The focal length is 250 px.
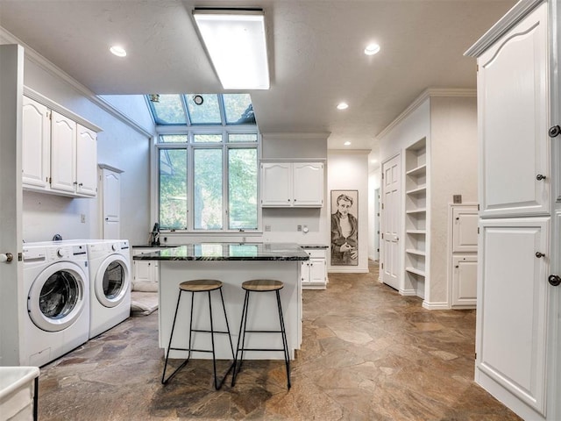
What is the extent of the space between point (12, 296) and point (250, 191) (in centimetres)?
415

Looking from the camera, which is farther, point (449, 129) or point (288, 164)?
point (288, 164)

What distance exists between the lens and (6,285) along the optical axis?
1.47 metres

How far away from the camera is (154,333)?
2699 millimetres

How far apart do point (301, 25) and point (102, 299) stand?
130 inches

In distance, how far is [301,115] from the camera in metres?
4.08

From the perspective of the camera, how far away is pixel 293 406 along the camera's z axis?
1616 millimetres

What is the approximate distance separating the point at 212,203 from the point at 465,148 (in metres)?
4.51

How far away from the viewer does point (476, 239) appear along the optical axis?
3.34 m

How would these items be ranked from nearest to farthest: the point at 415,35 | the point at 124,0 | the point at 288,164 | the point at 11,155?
the point at 11,155 < the point at 124,0 < the point at 415,35 < the point at 288,164

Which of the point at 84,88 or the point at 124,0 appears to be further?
the point at 84,88

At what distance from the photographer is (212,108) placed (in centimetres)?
529

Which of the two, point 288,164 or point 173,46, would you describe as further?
point 288,164

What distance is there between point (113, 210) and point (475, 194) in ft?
17.2

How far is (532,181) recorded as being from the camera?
1.42 m

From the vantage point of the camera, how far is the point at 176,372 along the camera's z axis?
198 centimetres

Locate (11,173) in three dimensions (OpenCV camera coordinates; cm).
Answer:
(-157, -22, 147)

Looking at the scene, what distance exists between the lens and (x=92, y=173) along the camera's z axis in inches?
120

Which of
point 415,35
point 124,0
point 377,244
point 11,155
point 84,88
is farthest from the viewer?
point 377,244

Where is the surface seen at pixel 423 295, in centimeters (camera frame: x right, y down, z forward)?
(219, 129, 383)

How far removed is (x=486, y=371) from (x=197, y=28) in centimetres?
345

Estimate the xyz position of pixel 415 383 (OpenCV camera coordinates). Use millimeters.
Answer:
(994, 1271, 1844)

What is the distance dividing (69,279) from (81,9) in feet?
7.64
